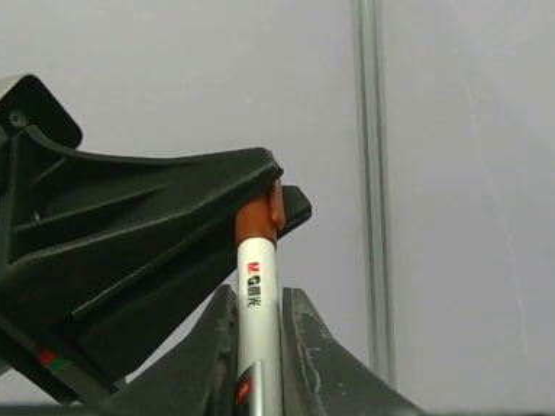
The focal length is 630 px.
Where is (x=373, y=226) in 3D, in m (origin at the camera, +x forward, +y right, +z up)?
(0.949, 0.144, -0.029)

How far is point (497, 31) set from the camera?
784 millimetres

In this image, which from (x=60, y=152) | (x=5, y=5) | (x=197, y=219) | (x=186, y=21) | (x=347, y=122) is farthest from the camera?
(x=347, y=122)

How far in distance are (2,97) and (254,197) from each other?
0.479 feet

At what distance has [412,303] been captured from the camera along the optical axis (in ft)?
3.068

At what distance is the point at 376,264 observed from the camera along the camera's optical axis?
3.131ft

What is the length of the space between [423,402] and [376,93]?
1.532ft

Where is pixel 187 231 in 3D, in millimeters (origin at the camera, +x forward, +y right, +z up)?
(174, -25, -6)

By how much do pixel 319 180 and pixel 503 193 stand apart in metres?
0.248

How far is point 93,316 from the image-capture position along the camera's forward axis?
0.181m

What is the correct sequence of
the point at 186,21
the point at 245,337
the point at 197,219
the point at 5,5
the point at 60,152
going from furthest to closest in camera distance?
1. the point at 186,21
2. the point at 5,5
3. the point at 60,152
4. the point at 197,219
5. the point at 245,337

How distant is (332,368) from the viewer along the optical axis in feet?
0.308

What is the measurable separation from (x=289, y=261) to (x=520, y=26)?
1.360ft

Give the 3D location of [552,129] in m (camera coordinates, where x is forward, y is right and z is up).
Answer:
(0.743, 0.324, 0.092)

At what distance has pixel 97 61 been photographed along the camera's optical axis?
2.319ft

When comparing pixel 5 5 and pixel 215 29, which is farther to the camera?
pixel 215 29

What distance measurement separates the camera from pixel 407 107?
898 millimetres

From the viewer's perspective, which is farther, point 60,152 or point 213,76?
point 213,76

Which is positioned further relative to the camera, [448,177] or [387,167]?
[387,167]

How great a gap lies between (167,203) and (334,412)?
0.380 feet

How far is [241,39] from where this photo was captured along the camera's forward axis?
2.679 feet

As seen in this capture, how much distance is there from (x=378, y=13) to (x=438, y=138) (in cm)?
20.7

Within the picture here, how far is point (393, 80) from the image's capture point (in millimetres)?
914
